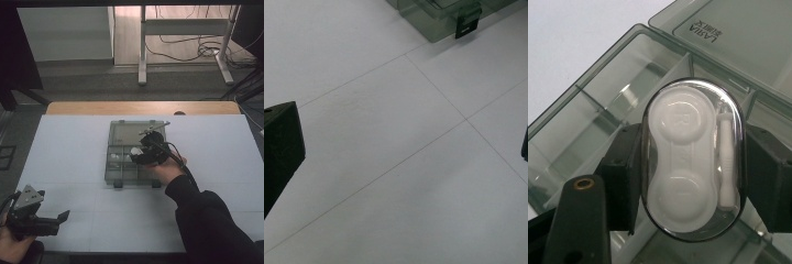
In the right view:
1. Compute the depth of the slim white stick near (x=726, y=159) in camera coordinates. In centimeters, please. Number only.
8.2
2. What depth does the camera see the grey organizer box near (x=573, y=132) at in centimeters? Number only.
19.7
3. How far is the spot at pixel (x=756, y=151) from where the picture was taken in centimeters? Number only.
8.0
